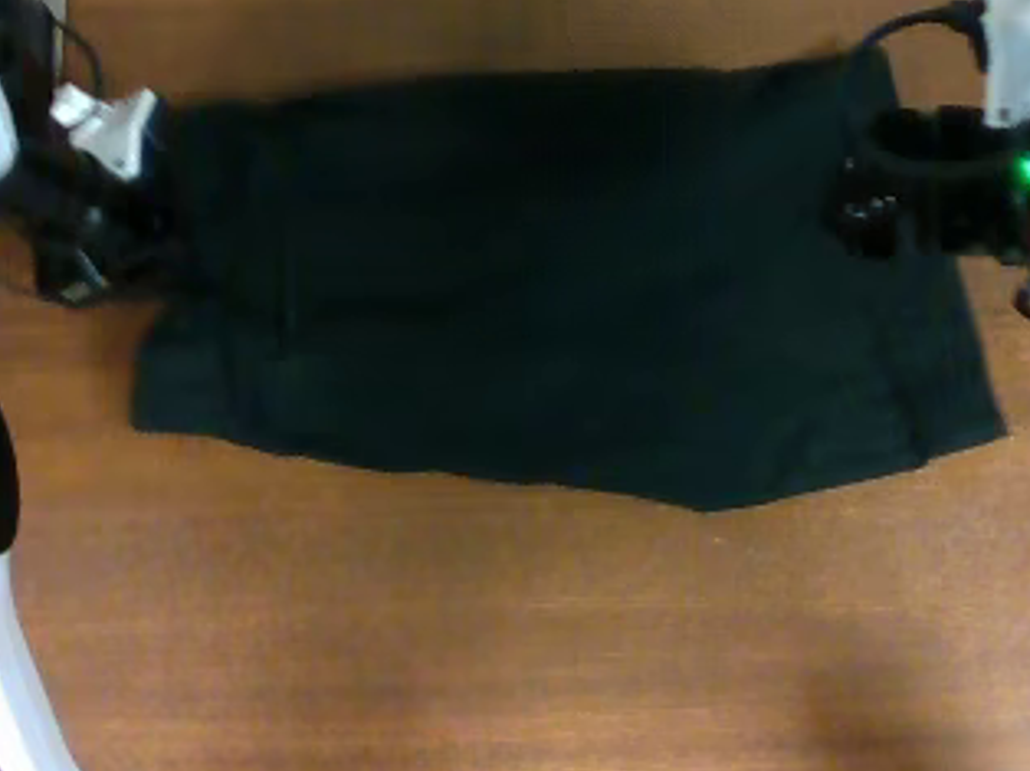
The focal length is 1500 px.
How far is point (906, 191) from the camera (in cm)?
65.7
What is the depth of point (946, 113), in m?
0.64
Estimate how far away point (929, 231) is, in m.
0.64
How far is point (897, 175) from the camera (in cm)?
65.6
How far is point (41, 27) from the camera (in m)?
0.83
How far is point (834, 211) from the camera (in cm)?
71.3
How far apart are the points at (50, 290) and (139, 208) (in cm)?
7.4
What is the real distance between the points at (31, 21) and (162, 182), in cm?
11.3
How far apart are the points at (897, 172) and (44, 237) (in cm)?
45.9
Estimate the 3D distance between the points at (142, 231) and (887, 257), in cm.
42.5
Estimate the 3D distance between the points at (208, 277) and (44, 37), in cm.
18.5
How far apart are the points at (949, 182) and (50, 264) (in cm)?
52.0
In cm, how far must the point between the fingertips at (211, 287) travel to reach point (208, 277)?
1.1
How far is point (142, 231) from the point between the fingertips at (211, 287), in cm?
10.3
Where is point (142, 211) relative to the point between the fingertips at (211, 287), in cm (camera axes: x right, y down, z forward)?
-2.1, -4.4, -9.1
